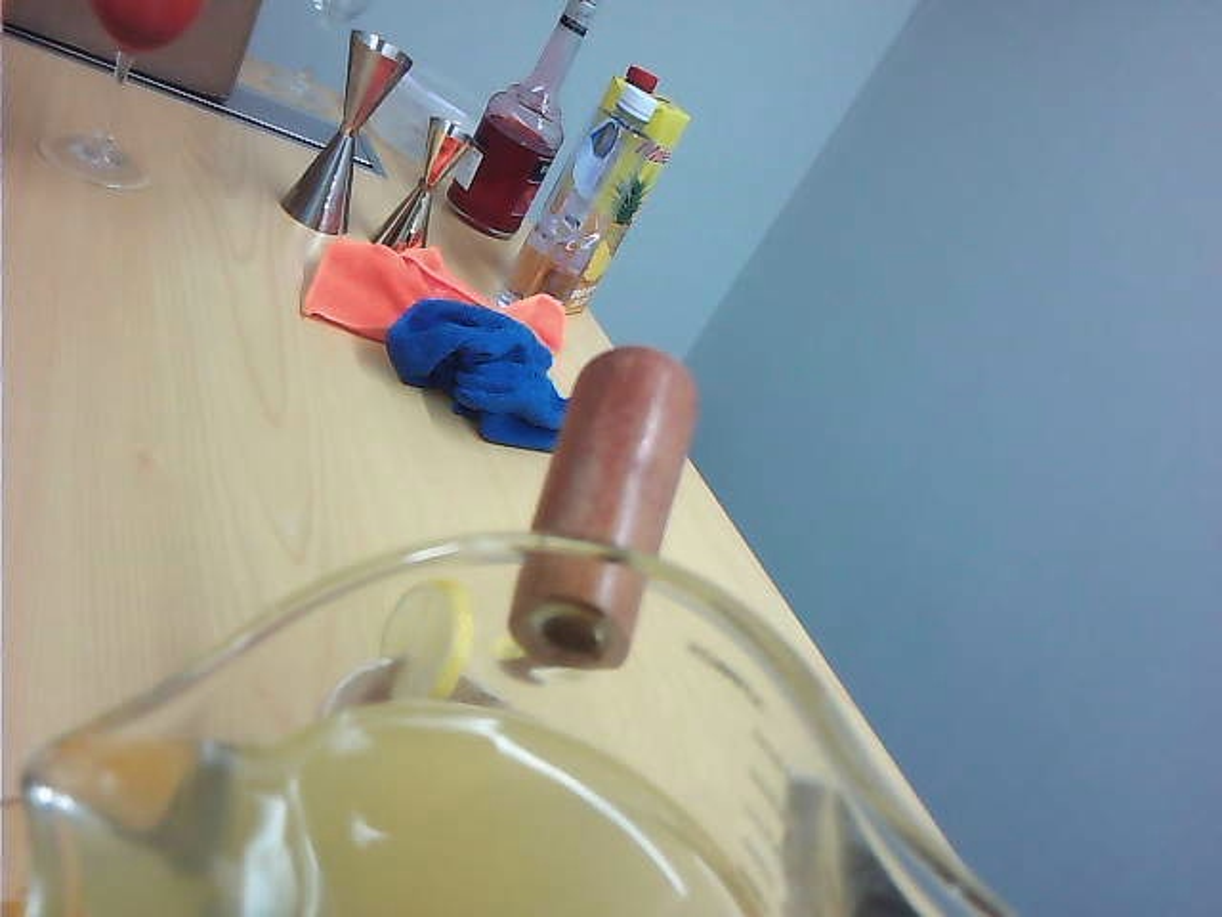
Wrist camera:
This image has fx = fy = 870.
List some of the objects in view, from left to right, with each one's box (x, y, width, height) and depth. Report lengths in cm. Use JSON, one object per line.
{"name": "metal jigger", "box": [281, 31, 131, 204], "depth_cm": 76.9}
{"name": "orange cloth", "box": [302, 239, 263, 114], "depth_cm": 70.5}
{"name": "metal jigger", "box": [370, 117, 102, 131], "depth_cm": 77.6}
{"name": "blue cloth", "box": [386, 300, 181, 151], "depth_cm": 63.3}
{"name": "red liquid bottle", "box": [447, 0, 151, 237], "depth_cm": 94.6}
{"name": "yellow juice carton", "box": [500, 69, 189, 244], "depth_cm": 80.3}

